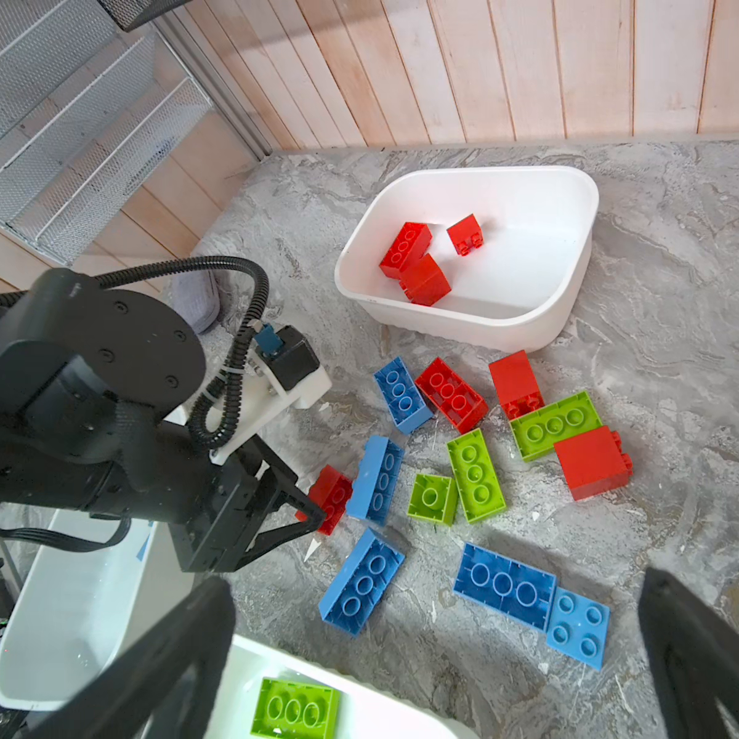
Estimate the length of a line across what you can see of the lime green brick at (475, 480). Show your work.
Actual size: about 6.4 cm
Opposite edges: (460, 436), (488, 516)
Apparent size = sqrt((488 - 460)^2 + (516 - 436)^2) = 85 px
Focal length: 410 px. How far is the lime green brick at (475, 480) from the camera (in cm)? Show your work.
Distance = focal length * actual size / apparent size = 410 * 6.4 / 85 = 30.9 cm
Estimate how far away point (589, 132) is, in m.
0.497
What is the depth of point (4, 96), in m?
0.540
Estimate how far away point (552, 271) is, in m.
0.398
